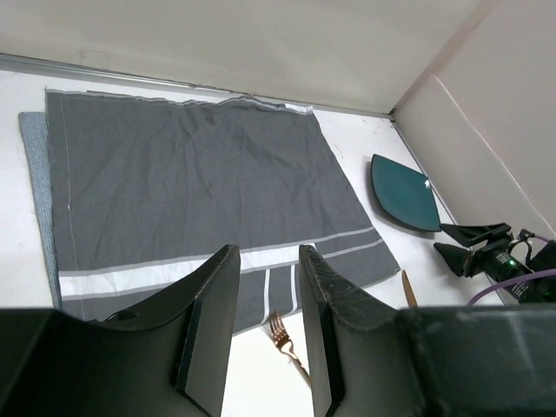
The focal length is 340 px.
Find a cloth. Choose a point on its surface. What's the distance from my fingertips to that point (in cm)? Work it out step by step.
Where the fingertips would meet: pixel (267, 250), depth ~ 14.9 cm
Cloth: pixel (161, 182), depth ~ 51.1 cm
Forward = object depth - fingertip depth = 51.1 - 14.9 = 36.2 cm
Right of the fingertips ~ -17.4 cm
Down from the fingertips ~ -6.4 cm
Total distance = sqrt(forward**2 + right**2 + down**2) = sqrt(36.2**2 + (-17.4)**2 + (-6.4)**2) = 40.7 cm
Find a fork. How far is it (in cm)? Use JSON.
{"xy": [281, 338], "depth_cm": 46.7}
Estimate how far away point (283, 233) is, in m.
0.568
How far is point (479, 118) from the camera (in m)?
0.819
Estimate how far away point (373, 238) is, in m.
0.656
